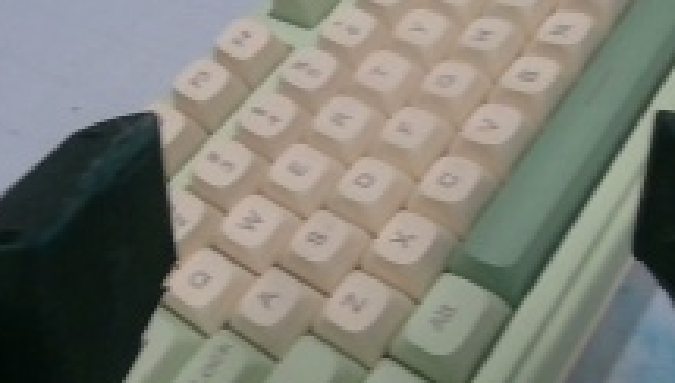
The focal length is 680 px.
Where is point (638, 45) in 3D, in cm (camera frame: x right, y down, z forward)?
(7.8, -3.8, 17.2)

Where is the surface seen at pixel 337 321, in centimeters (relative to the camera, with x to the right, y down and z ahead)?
(0.0, 2.8, 14.8)

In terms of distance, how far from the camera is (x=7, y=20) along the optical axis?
350 millimetres

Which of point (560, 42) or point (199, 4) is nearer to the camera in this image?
point (560, 42)

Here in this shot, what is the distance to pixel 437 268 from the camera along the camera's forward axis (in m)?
0.154

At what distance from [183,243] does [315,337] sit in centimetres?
4.5

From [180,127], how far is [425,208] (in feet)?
0.249

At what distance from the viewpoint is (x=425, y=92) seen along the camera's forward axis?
0.182 metres

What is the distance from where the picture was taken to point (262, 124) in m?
0.188

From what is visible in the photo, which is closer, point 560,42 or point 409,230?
point 409,230

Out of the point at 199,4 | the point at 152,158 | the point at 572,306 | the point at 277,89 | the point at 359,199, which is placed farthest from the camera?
the point at 199,4

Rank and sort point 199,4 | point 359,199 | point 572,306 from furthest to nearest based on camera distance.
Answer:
point 199,4 → point 359,199 → point 572,306

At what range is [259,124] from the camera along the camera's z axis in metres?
0.188

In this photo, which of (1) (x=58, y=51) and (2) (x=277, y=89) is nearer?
(2) (x=277, y=89)

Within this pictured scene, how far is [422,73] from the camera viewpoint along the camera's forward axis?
19.2cm

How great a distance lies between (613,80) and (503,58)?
3.1 cm

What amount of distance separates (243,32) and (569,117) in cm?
10.1

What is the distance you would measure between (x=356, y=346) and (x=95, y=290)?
72 millimetres

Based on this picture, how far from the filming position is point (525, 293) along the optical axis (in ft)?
0.488

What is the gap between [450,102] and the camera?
178 millimetres

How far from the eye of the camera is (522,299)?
148 millimetres

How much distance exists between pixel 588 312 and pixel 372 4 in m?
0.112

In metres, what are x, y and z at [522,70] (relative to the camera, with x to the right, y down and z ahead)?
(0.049, -0.032, 0.177)
